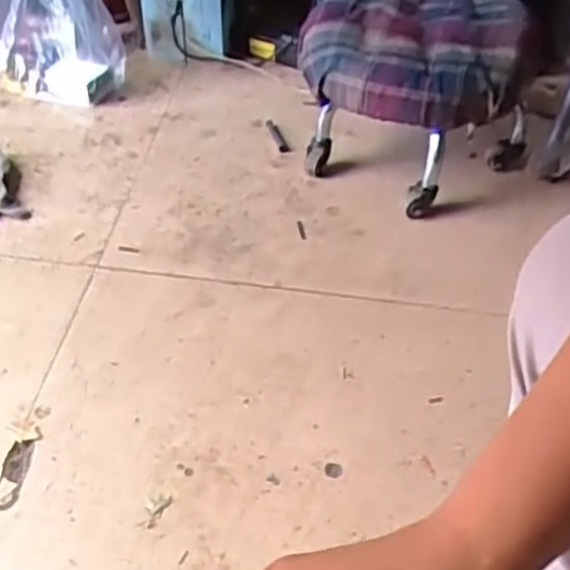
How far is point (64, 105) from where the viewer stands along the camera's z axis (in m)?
1.370

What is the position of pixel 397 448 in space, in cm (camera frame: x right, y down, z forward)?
(12.9, 18.7, 86.6)

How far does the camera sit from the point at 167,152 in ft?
4.187

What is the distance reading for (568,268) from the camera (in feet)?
1.529

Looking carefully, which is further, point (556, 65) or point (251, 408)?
point (556, 65)

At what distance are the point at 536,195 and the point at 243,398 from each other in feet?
2.035

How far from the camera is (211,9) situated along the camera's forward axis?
1379 millimetres

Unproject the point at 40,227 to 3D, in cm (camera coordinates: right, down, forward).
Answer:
(-36.4, -8.5, 112.2)

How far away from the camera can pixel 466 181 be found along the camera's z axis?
121.4 cm

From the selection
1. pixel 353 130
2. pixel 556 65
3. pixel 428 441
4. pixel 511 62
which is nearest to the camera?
pixel 428 441

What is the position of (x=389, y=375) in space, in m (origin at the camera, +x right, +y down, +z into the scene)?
(0.130, 0.112, 0.941)

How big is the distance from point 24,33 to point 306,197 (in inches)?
25.87

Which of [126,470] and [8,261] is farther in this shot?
[8,261]

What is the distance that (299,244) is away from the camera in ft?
3.632

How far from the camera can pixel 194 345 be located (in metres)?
0.956

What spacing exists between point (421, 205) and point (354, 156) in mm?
268

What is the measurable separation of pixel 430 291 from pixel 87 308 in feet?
1.520

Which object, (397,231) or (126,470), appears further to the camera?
(397,231)

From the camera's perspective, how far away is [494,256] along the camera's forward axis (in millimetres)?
1104

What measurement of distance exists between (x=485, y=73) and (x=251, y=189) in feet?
1.268

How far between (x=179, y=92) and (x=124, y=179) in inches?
10.23

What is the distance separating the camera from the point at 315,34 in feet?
3.558

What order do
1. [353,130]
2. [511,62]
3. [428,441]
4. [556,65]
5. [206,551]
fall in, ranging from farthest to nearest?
[556,65] > [353,130] > [511,62] > [428,441] > [206,551]
